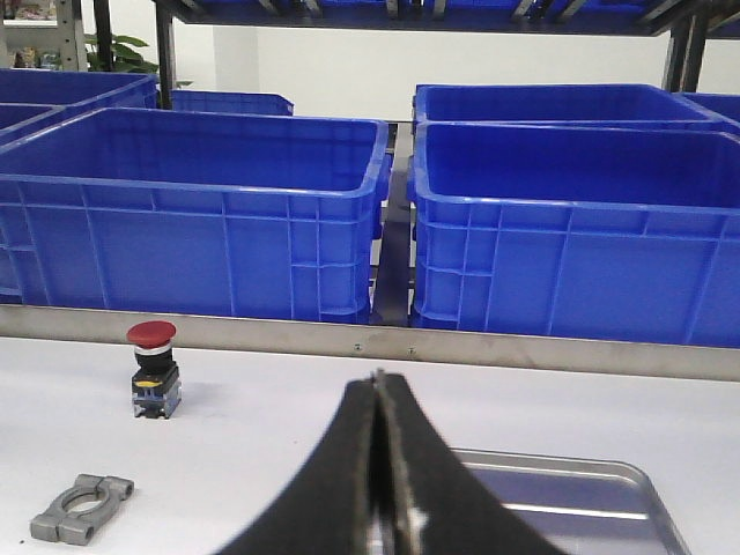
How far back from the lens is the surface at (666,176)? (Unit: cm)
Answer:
79.5 centimeters
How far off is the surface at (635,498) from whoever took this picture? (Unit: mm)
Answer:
403 millimeters
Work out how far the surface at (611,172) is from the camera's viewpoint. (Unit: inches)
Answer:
31.6 inches
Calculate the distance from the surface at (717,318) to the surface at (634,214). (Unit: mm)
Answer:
145 millimeters
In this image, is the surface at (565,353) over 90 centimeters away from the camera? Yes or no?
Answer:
No
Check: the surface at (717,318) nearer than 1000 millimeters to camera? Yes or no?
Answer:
Yes
